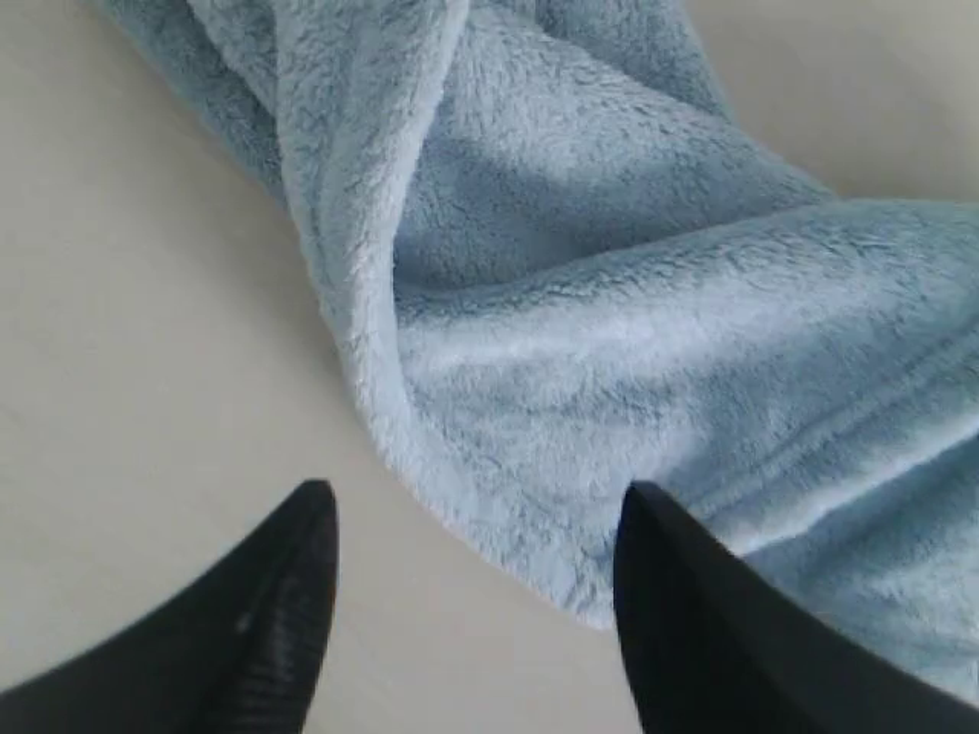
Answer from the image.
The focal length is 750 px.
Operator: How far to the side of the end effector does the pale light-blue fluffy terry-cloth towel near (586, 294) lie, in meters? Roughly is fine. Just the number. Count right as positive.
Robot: +0.03
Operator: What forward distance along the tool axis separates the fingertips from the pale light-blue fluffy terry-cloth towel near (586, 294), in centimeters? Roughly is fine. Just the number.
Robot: 10
